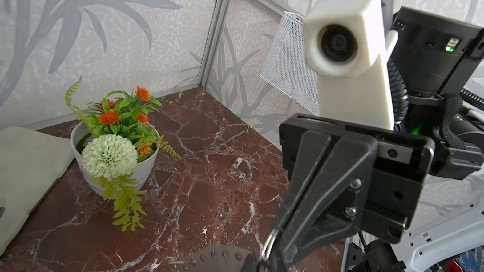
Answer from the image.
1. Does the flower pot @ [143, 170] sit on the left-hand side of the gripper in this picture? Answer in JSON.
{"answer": true}
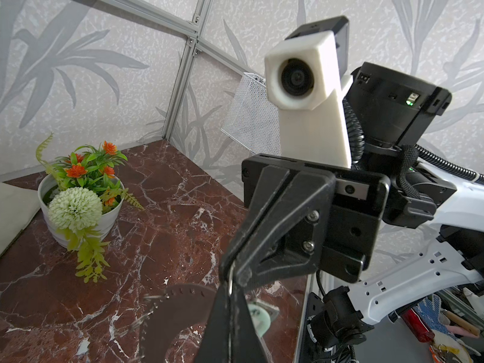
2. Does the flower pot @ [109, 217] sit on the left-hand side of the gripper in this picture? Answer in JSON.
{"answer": true}
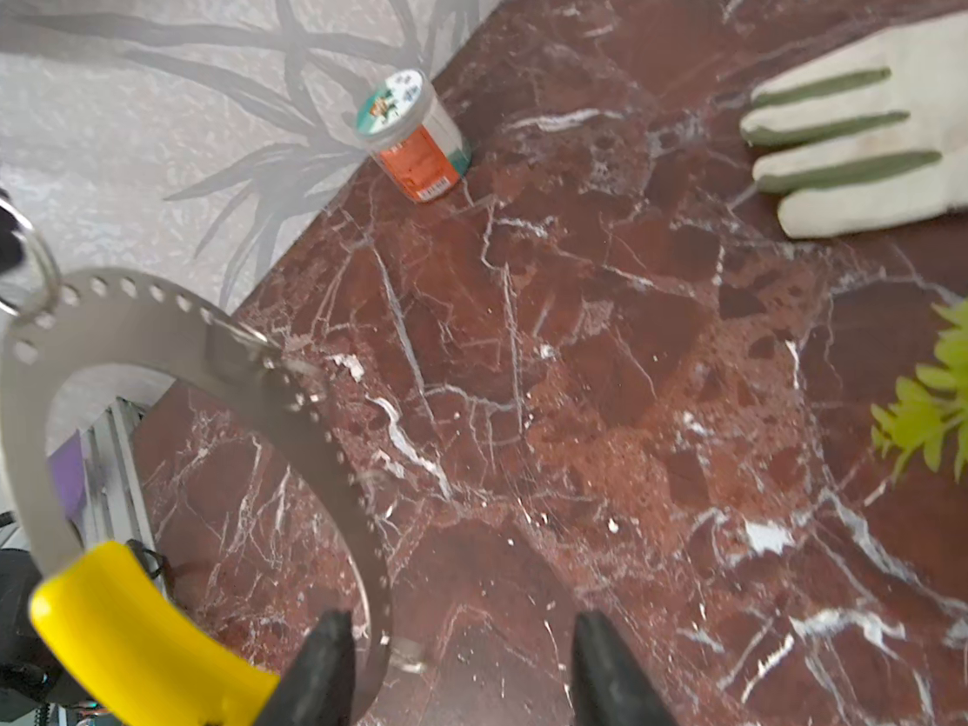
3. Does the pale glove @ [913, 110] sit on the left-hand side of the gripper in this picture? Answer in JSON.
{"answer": false}
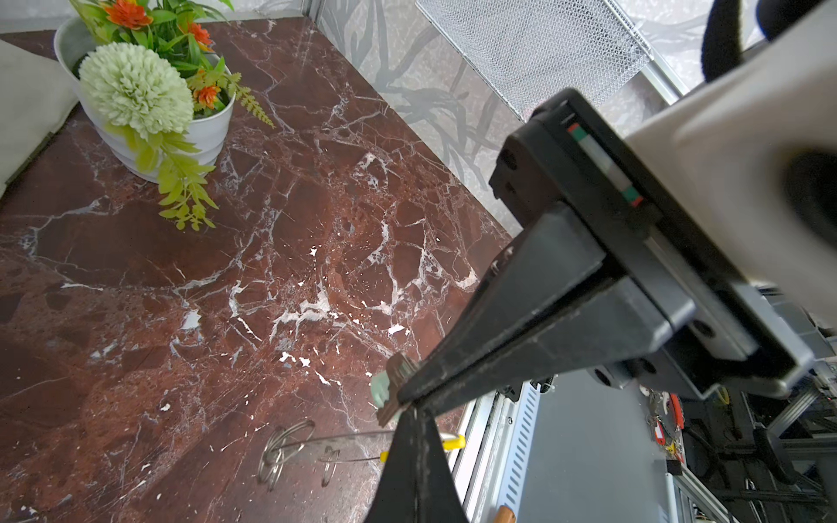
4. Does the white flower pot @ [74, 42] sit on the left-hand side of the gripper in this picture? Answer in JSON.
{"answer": true}
